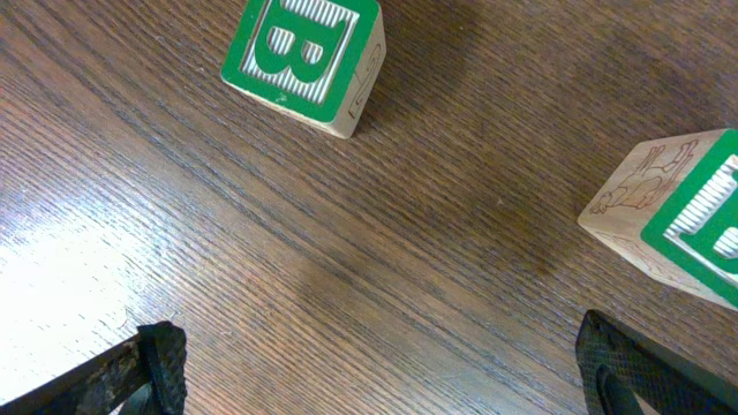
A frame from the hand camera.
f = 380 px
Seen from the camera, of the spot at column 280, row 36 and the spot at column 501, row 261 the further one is the spot at column 501, row 261.
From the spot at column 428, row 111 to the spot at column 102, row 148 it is 11.2 cm.
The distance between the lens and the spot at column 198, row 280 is 12.8 cm.
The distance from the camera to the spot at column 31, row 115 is 13.0 cm.
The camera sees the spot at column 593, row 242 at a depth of 11.6 cm.
